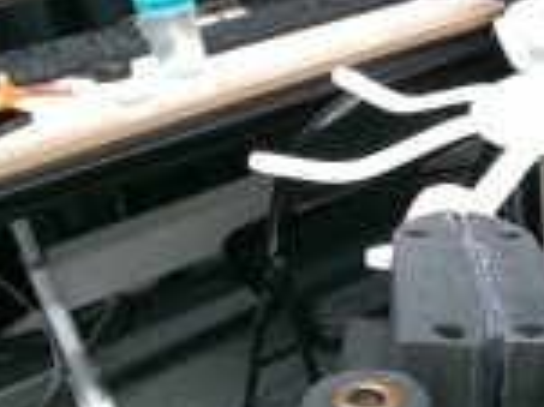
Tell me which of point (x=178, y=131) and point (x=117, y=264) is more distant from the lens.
point (x=117, y=264)
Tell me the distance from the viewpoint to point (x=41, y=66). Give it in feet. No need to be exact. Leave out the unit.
5
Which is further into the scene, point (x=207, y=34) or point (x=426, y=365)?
point (x=207, y=34)
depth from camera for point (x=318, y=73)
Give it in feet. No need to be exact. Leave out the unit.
4
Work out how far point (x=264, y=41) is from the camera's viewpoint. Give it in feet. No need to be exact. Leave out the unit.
5
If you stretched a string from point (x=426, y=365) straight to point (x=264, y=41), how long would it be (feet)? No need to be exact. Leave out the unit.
4
